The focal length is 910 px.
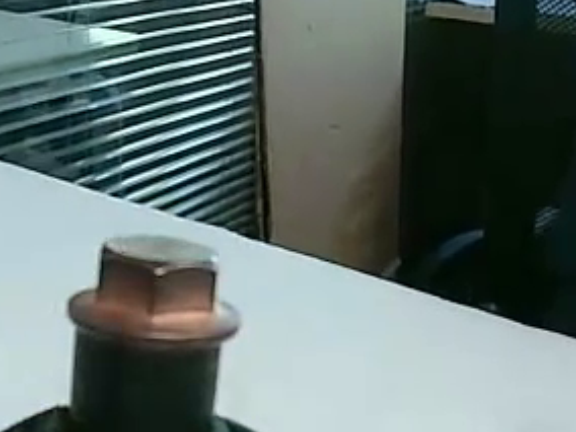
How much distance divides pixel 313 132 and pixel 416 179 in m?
0.56

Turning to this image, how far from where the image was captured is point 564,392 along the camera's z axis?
1.392ft

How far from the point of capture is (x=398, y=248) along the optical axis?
191.7 cm

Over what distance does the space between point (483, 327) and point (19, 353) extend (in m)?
0.23

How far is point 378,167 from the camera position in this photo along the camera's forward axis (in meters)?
1.74

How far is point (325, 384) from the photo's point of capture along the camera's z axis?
1.353 ft

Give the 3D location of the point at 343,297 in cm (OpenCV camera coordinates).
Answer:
(3.0, 4.4, 49.6)

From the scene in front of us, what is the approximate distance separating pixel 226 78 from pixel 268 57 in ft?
0.23

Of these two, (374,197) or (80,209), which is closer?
(80,209)

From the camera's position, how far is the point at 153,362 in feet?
0.39

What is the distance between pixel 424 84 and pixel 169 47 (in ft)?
2.70

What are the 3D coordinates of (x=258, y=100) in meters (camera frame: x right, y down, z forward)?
(-0.043, -0.166, 1.340)

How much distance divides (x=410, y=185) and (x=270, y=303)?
1508 mm

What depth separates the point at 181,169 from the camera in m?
1.29

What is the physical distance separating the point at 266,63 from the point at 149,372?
4.002ft

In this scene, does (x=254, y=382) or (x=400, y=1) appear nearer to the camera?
(x=254, y=382)

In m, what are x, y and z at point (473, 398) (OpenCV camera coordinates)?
(0.081, 0.081, 0.413)

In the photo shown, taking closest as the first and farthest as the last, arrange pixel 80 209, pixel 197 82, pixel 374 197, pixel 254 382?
pixel 254 382 < pixel 80 209 < pixel 197 82 < pixel 374 197

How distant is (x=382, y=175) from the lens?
1.77 metres

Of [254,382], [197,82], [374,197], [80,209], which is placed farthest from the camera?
[374,197]

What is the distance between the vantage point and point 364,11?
63.09 inches

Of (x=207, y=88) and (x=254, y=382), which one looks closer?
(x=254, y=382)

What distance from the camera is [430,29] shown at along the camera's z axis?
192.8 centimetres
